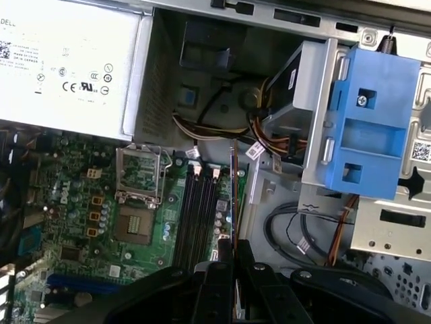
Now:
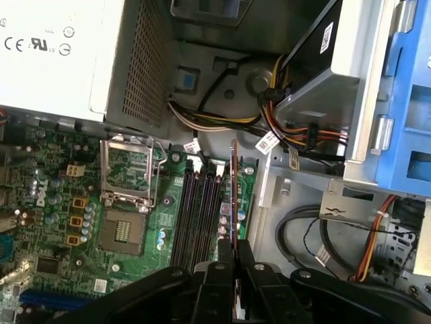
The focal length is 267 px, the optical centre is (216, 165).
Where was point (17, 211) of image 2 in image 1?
[45, 208]
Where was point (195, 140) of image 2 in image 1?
[195, 147]
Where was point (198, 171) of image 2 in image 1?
[198, 174]
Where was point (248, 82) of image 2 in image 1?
[240, 97]
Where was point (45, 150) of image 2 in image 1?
[68, 156]
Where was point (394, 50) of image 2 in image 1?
[335, 92]
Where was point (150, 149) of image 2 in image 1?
[158, 156]
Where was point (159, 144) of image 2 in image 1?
[165, 151]
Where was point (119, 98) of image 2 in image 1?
[141, 122]
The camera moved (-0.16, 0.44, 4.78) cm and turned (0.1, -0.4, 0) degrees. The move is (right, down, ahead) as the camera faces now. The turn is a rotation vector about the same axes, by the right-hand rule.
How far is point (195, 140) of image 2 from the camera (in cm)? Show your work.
Same point in image 1: (195, 147)
Lens distortion: small
Without the rotation = (195, 147) rotated by (-0.1, 0.4, 0) degrees = (197, 147)
Disparity in y = 147 - 140 = 7 px, too small to triangulate
Depth ≈ 25.4 cm
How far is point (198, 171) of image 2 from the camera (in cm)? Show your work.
Same point in image 1: (198, 174)
Lens distortion: small
Without the rotation = (198, 174) rotated by (-0.1, 0.4, 0) degrees = (200, 174)
Disparity in y = 174 - 171 = 3 px, too small to triangulate
Depth ≈ 24.5 cm
